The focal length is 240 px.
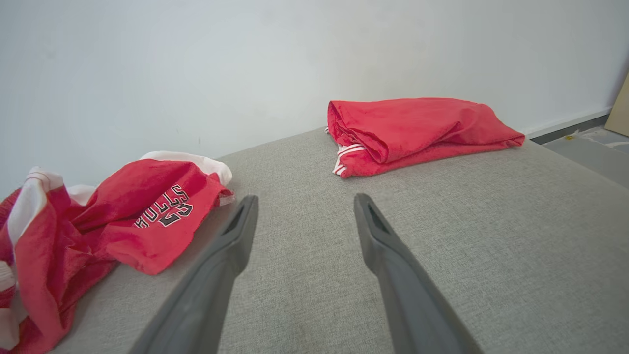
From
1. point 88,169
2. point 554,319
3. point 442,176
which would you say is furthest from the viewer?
point 88,169

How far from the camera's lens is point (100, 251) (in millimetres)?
214

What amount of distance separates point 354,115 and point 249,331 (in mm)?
300

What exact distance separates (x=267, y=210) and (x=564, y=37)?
87.2 centimetres

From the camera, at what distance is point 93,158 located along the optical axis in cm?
53.7

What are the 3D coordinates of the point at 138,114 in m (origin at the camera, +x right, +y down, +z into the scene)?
(-0.384, -0.173, 0.509)

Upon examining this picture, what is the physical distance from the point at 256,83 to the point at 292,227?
1.354 feet

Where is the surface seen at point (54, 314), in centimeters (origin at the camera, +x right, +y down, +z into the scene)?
(-20.6, 9.6, 17.5)

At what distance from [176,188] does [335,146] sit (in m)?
0.215

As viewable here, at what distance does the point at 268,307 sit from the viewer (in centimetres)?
17.6

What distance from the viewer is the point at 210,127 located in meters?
0.550

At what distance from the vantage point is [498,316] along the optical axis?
0.145 metres

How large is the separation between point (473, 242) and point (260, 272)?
17.2 centimetres

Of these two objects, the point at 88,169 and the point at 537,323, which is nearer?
the point at 537,323

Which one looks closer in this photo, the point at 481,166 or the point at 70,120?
the point at 481,166

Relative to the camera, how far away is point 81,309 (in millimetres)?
202

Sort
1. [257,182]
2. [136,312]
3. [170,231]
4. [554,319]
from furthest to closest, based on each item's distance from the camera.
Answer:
[257,182] → [170,231] → [136,312] → [554,319]

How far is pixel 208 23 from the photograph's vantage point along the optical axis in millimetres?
452

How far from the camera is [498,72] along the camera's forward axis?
60.0cm

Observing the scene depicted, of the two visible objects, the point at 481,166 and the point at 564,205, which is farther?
the point at 481,166

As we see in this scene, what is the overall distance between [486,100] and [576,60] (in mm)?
283

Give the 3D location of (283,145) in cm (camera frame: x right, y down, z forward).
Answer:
(-5.4, -8.1, 40.0)

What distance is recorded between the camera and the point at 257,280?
195 mm
